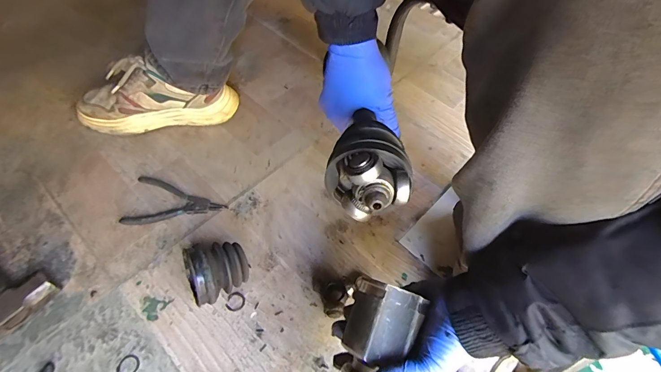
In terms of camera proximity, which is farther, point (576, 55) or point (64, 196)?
point (64, 196)

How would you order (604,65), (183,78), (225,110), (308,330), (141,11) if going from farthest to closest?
1. (141,11)
2. (225,110)
3. (183,78)
4. (308,330)
5. (604,65)

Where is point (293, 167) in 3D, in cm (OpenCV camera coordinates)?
(-7.1, -3.5, 66.4)

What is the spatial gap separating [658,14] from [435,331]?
28.1 centimetres

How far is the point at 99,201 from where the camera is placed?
0.60 metres

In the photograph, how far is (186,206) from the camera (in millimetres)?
599

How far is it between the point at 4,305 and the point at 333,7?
0.57 metres

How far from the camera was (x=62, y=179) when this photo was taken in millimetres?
630

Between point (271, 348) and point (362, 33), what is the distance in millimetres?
421

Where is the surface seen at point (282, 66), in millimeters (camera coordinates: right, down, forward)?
(-113, -284, 828)

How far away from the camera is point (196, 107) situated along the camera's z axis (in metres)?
0.67

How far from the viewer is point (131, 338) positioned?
48.9 centimetres

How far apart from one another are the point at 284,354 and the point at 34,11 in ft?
3.56

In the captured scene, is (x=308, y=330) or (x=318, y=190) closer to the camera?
(x=308, y=330)

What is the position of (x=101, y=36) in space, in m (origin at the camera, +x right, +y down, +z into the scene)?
(-0.603, -0.393, 0.918)

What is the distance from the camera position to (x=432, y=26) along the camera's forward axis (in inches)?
37.11

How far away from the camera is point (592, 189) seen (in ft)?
0.70

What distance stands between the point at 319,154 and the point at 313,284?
0.868ft

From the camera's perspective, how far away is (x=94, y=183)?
24.70 inches

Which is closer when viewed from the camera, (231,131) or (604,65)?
(604,65)

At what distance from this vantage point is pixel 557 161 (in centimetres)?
20.1

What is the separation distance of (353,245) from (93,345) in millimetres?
400

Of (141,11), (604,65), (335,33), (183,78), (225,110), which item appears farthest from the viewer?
(141,11)
